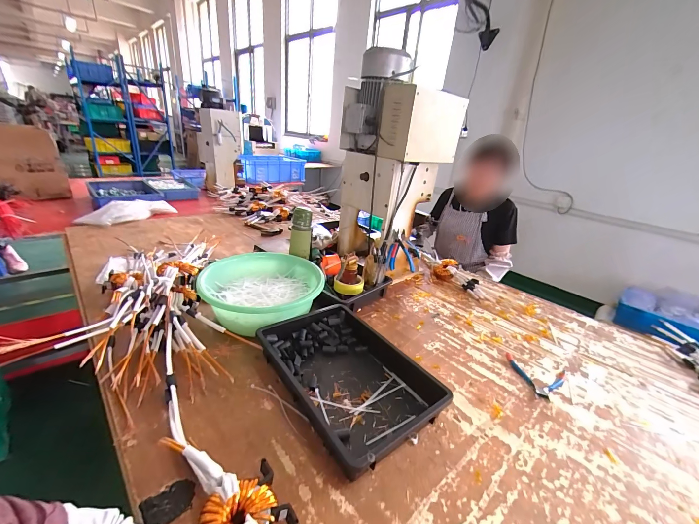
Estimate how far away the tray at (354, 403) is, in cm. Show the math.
Edge pixels: (271, 325), (373, 469)
Physical size: about 37.5 cm
Apparent size = sqrt((373 - 271)^2 + (469 - 325)^2) = 176 px
Focal length: about 300 px
Depth = focal length * physical size / apparent size = 300 * 37.5 / 176 = 63.9 cm
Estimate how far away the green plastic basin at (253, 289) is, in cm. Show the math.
Edge pixels: (196, 286), (324, 286)
Physical size: about 34.9 cm
Apparent size = 324 - 196 = 128 px
Depth = focal length * physical size / apparent size = 300 * 34.9 / 128 = 81.8 cm
